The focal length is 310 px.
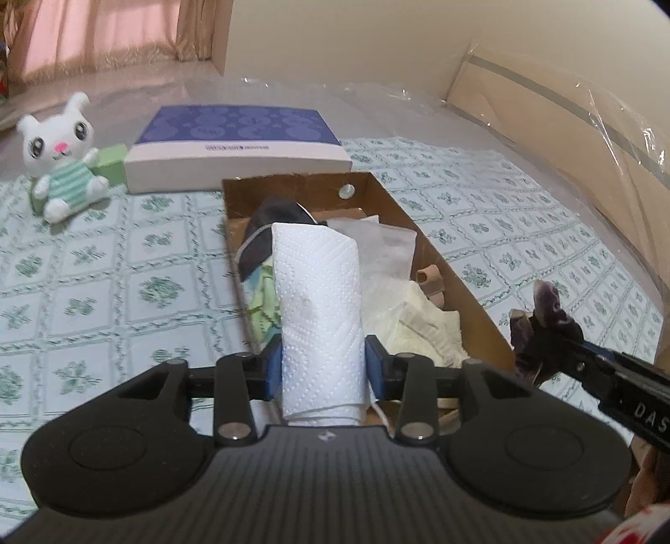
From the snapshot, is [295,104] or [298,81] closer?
[295,104]

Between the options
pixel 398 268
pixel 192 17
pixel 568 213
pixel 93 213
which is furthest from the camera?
pixel 192 17

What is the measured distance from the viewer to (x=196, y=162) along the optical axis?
40.6cm

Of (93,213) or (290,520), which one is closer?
(290,520)

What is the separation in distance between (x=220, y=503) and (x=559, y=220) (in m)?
0.931

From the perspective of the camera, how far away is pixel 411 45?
121.1 cm

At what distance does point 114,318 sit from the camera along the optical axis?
0.261 m

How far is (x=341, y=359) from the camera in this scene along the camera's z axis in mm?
126

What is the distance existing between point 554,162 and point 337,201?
121.1 cm

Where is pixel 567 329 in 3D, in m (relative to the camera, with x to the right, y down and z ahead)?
(0.140, 0.037, 0.140)

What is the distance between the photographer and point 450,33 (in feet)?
3.965

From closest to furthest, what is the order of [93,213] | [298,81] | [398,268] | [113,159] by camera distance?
[398,268]
[93,213]
[113,159]
[298,81]

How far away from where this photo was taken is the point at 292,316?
5.49 inches

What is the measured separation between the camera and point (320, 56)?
112.1 cm

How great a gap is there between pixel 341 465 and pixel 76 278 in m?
0.375

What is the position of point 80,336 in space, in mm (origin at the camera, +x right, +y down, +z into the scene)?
(-246, 71, 234)

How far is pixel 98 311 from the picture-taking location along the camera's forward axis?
26.1 centimetres

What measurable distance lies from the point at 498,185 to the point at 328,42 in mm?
942

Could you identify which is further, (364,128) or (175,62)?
(175,62)

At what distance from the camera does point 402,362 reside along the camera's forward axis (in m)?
0.104

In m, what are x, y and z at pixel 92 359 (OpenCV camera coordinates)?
(-0.221, 0.088, 0.223)

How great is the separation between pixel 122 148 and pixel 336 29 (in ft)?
3.564

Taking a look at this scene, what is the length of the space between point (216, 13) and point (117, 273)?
5.342ft
